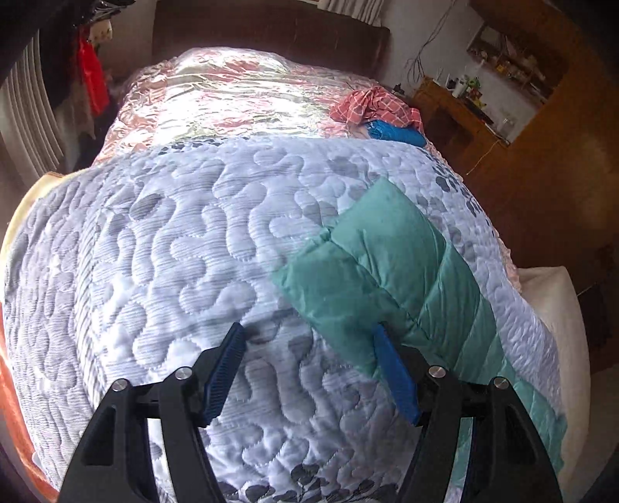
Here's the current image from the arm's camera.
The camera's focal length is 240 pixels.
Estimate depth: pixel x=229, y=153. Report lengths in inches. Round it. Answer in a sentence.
The camera is separated from pixel x=229, y=153 by 7 in.
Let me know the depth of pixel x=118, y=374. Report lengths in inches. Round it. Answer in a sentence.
In this image, the depth of pixel x=118, y=374 is roughly 4 in.
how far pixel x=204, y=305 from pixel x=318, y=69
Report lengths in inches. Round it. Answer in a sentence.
Between pixel x=204, y=305 and pixel x=318, y=69, the distance is 74 in.
